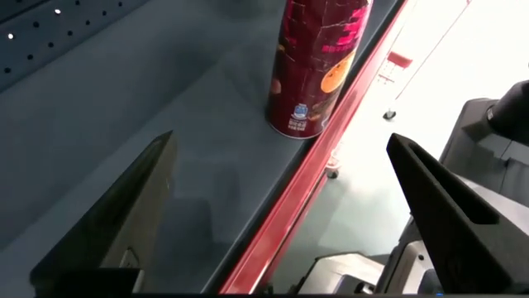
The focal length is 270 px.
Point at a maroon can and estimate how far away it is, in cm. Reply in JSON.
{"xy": [324, 24], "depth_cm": 17.6}
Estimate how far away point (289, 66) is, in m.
0.213
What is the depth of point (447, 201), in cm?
8.9
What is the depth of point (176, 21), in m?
0.360
